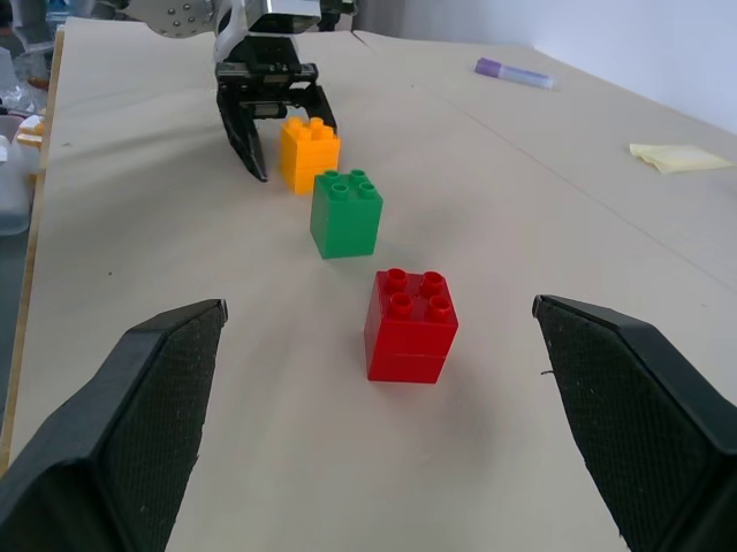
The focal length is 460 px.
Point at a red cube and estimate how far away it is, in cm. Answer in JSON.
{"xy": [411, 326], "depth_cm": 17.7}
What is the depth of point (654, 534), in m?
0.065
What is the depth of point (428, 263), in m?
0.267
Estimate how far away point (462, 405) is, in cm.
19.1
